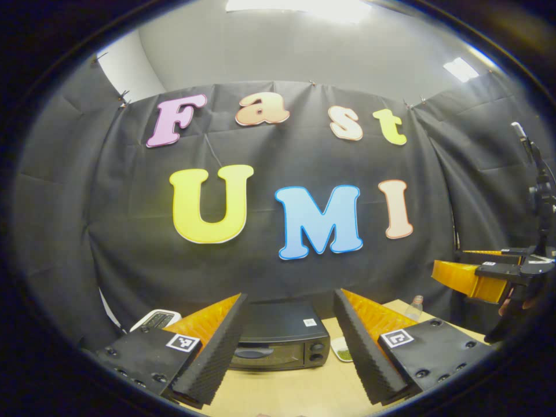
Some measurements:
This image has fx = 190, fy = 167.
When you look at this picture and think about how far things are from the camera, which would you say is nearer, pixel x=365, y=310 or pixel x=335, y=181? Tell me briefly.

pixel x=365, y=310

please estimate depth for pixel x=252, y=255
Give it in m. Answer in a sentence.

I'd say 0.716 metres.

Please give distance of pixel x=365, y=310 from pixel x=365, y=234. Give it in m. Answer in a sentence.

That's roughly 0.743 metres.

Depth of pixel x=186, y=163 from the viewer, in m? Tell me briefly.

Estimated at 0.717 metres.

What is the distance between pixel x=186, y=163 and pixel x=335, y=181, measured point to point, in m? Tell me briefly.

Looks like 0.656 metres.

